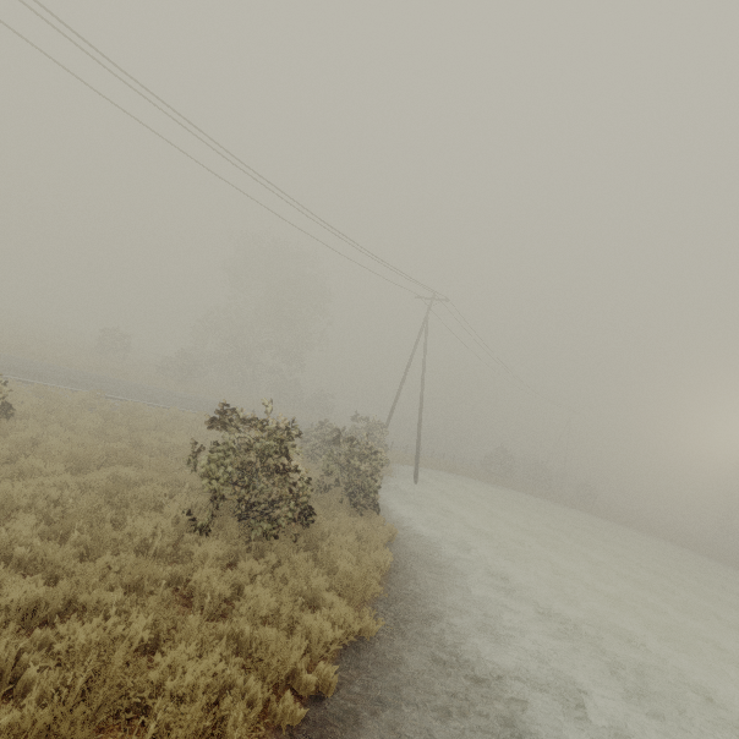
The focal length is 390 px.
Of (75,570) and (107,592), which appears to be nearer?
(107,592)

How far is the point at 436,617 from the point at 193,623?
541 cm

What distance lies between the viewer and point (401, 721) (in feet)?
17.2

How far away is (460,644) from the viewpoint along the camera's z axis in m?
7.63

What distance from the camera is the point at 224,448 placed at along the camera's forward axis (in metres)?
7.73

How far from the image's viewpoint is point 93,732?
3.84 meters

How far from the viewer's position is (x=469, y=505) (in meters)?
23.5

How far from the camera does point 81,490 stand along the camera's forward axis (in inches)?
336

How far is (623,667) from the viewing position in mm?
9079

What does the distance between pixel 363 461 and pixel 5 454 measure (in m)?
9.18

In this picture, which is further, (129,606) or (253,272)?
(253,272)

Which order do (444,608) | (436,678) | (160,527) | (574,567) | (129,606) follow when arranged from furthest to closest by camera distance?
(574,567), (444,608), (160,527), (436,678), (129,606)

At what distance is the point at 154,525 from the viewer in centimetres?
730

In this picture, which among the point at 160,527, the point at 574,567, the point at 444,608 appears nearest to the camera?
the point at 160,527

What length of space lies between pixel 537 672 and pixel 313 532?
17.3 ft

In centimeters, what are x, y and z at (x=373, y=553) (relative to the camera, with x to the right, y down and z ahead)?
(11, 441, 940)

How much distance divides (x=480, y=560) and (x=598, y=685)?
18.1ft

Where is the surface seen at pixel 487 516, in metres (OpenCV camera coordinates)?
(6.65, 8.30, 22.00)

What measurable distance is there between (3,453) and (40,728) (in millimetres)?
7534

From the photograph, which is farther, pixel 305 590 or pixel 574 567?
pixel 574 567

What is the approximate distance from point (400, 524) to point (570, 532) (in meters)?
17.6
